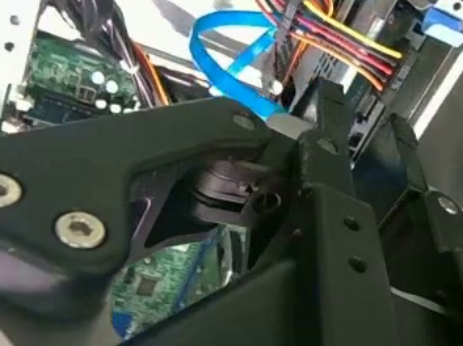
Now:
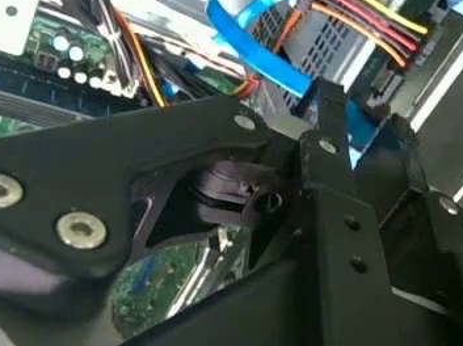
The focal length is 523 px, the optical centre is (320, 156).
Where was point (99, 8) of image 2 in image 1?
[118, 44]
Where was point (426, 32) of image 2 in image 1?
[401, 56]
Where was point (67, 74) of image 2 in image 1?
[103, 105]
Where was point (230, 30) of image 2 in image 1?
[201, 59]
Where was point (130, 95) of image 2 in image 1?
hidden
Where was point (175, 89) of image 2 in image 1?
hidden
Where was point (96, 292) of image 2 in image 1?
on the gripper
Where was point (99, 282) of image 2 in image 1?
on the gripper
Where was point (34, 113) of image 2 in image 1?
hidden
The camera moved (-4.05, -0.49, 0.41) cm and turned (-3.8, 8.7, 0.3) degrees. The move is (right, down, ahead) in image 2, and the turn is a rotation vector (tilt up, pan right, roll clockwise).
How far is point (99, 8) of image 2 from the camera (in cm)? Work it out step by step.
Match in image 1: (118, 44)
Lens distortion: small
With the camera's turn undone = (118, 44) rotated by (3.8, -8.7, -0.3) degrees = (15, -2)
Disparity in x = 15 - 99 = -84 px
Pixels from centre = 15 - 320 = -305 px
Depth = (focal length * move right - pixels from centre * move ahead) / disparity = (523 * (-4.05) - (-305) * 0.41) / (-84) = (-2118.15 - (-125.05)) / (-84) = -1993.1 / (-84) = 23.7 cm
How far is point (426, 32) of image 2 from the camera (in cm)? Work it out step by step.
Match in image 1: (401, 56)
Lens distortion: small
With the camera's turn undone = (401, 56) rotated by (3.8, -8.7, -0.3) degrees = (321, 21)
Disparity in x = 321 - 426 = -105 px
Pixels from centre = 321 - 320 = 1 px
Depth = (focal length * move right - pixels from centre * move ahead) / disparity = (523 * (-4.05) - 1 * 0.41) / (-105) = (-2118.15 - 0.41) / (-105) = -2118.56 / (-105) = 20.2 cm
